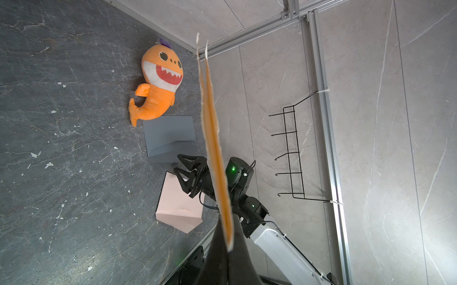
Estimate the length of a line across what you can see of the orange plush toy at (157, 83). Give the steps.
True size ≈ 21.8 cm
Edge pixels: (147, 119), (169, 43)
Size in pixels = sqrt((169 - 147)^2 + (119 - 43)^2) = 79 px
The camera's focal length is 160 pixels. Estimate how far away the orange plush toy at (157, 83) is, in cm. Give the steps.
Distance = focal length * true size / size in pixels = 160 * 21.8 / 79 = 44.2 cm
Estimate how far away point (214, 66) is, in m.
0.784
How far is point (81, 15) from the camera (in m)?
0.347
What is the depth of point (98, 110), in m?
0.357
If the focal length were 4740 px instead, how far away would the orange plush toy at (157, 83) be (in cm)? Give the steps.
Distance = focal length * true size / size in pixels = 4740 * 21.8 / 79 = 1308.0 cm
